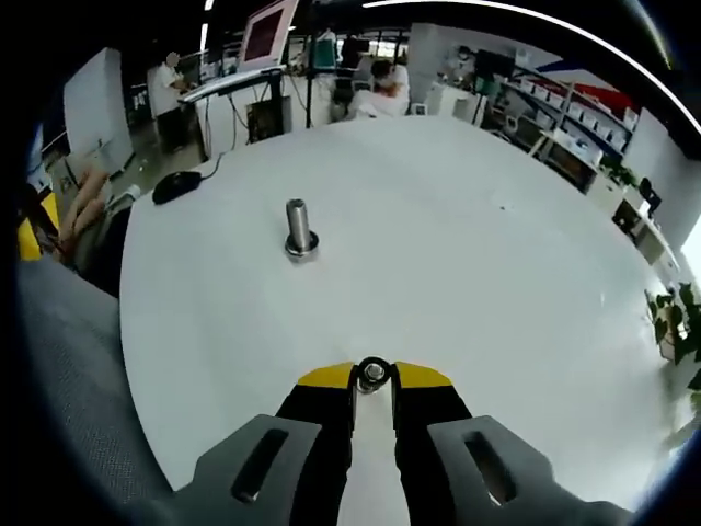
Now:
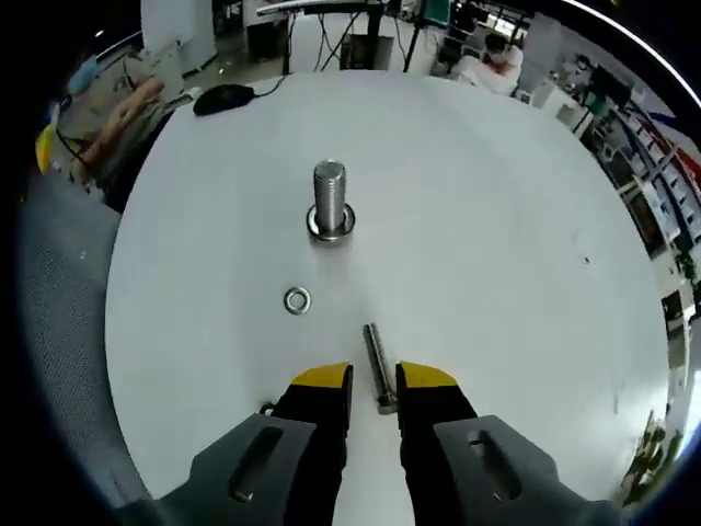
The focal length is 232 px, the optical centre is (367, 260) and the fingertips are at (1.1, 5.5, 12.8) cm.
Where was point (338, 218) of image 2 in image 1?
[308, 238]
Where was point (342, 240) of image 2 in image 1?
[312, 255]
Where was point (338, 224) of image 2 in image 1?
[308, 242]
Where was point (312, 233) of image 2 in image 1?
[290, 253]
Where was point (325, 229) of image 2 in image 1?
[300, 247]
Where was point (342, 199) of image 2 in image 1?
[307, 225]
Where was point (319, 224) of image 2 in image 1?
[294, 244]
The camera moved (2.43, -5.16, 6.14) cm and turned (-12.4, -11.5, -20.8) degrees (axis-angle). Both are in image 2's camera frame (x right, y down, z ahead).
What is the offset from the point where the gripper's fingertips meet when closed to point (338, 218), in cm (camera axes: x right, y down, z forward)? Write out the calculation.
Same point in image 1: (308, 238)
Lens distortion: small
With the camera's turn undone = (308, 238) rotated by (12.4, 11.5, 20.8) degrees = (374, 176)
Disparity in y = 176 - 218 = -42 px
Pixels from centre = 176 - 260 = -84 px
Depth = (focal length · move down - pixels from centre · move ahead) / disparity = (232 · (-5.16) - (-84) · 6.14) / (-42) = (-1197.12 - (-515.76)) / (-42) = -681.36 / (-42) = 16.2 cm
Right of the camera = (x - centre x) · depth / focal length = (338 - 367) · 16.2 / 232 = -2.0 cm
Down from the camera = (y - centre y) · depth / focal length = (218 - 260) · 16.2 / 232 = -2.9 cm
From the fingertips = (right, down, depth) - fingertips = (-2.0, -2.9, 16.2) - (1.1, 5.5, 12.8) = (-3.1, -8.4, 3.4) cm
Is that point where the fingertips would close? no
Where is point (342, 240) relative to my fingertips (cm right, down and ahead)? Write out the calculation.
Same point in image 1: (312, 255)
Lens distortion: small
With the camera's turn undone = (312, 255) rotated by (12.4, 11.5, 20.8) degrees = (372, 194)
Disparity in y = 194 - 240 = -46 px
Pixels from centre = 194 - 260 = -66 px
Depth = (focal length · move down - pixels from centre · move ahead) / disparity = (232 · (-5.16) - (-66) · 6.14) / (-46) = (-1197.12 - (-405.24)) / (-46) = -791.88 / (-46) = 17.2 cm
Right of the camera = (x - centre x) · depth / focal length = (342 - 367) · 17.2 / 232 = -1.9 cm
Down from the camera = (y - centre y) · depth / focal length = (240 - 260) · 17.2 / 232 = -1.5 cm
From the fingertips = (right, down, depth) - fingertips = (-1.9, -1.5, 17.2) - (1.1, 5.5, 12.8) = (-3.0, -7.0, 4.4) cm
Is that point where the fingertips would close? no
